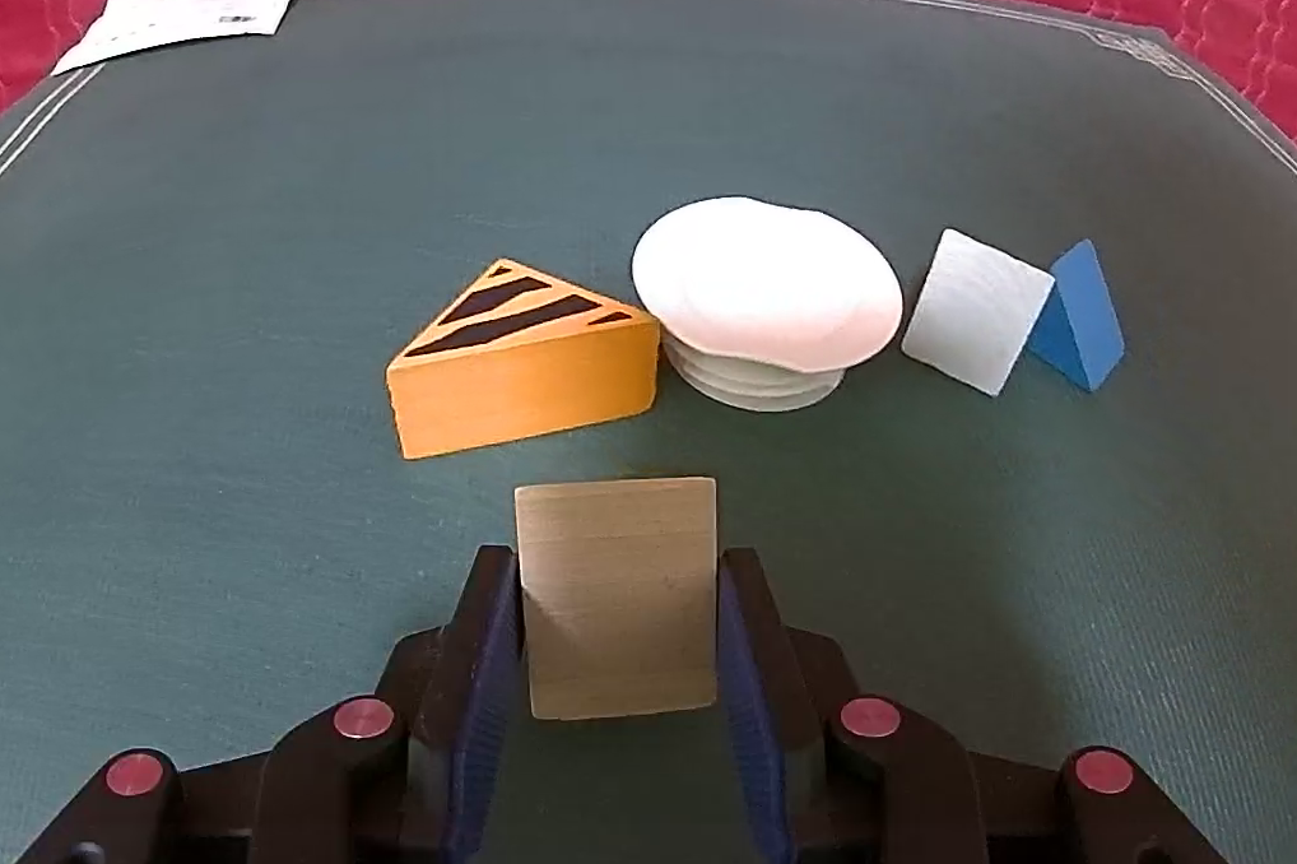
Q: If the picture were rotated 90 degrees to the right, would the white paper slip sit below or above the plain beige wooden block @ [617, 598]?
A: above
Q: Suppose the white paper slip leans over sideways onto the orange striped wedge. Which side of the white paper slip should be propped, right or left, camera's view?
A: right
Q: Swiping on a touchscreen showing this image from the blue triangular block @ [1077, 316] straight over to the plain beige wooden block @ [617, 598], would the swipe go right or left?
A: left
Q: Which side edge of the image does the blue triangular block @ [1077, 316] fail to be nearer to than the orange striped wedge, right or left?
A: left
